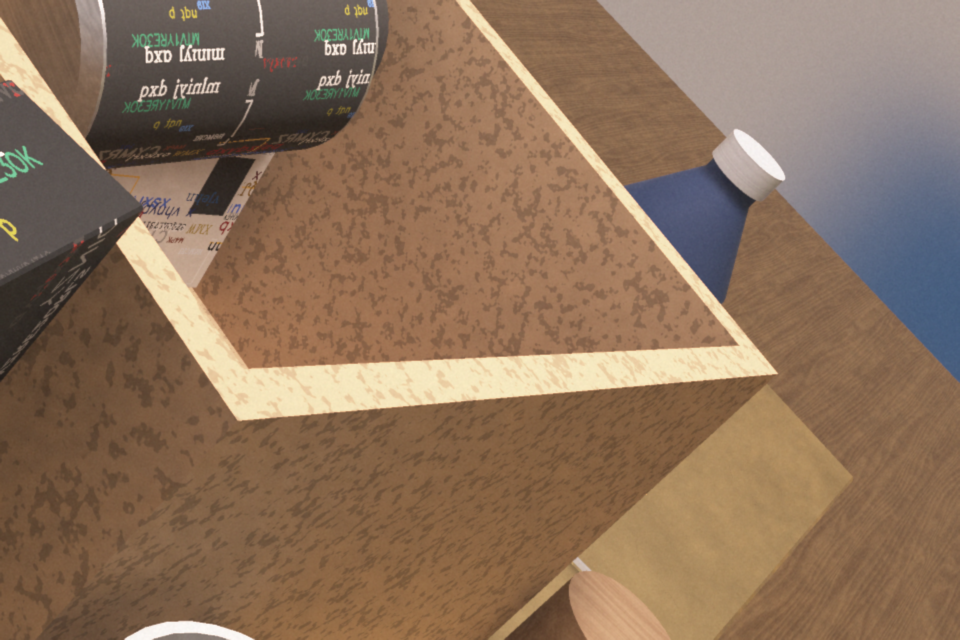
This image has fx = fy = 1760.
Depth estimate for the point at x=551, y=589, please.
76.4 centimeters

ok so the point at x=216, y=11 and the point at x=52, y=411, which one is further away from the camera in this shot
the point at x=216, y=11

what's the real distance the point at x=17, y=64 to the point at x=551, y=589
43.0 centimeters

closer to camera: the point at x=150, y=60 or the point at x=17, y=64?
the point at x=17, y=64

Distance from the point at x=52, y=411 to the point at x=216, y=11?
14.0 centimeters

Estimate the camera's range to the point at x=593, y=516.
61.5 centimeters

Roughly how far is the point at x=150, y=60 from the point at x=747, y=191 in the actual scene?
34.6 centimeters

